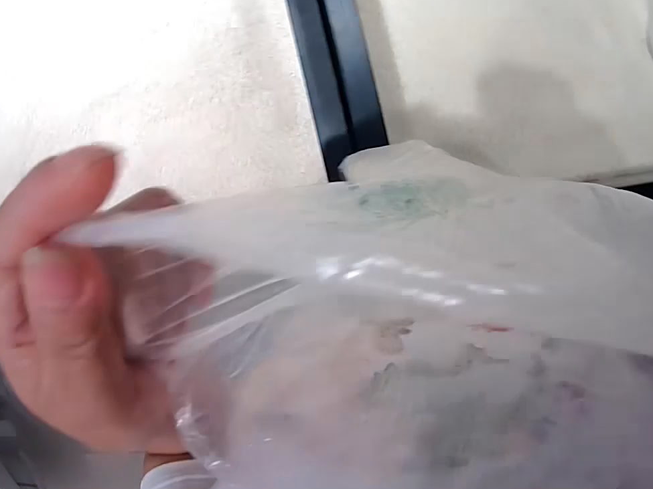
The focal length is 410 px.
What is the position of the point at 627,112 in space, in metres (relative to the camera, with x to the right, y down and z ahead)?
(0.439, -0.209, 0.470)

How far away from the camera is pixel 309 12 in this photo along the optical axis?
0.359m

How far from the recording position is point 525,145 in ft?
1.624

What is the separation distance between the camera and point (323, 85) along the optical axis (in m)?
0.375

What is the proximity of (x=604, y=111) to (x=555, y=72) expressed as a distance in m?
0.095

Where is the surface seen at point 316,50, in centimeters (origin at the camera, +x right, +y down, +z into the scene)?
(-1.1, -18.7, 36.7)

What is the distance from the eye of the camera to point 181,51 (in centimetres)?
48.6

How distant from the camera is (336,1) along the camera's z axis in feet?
1.167

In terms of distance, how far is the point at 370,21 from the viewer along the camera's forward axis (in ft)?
1.618

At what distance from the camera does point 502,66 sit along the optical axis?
0.480 meters

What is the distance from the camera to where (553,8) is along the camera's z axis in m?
0.470

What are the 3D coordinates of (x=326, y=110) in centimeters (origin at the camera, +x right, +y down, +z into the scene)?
(-0.1, -12.8, 38.0)

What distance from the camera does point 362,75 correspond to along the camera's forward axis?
37.2 centimetres
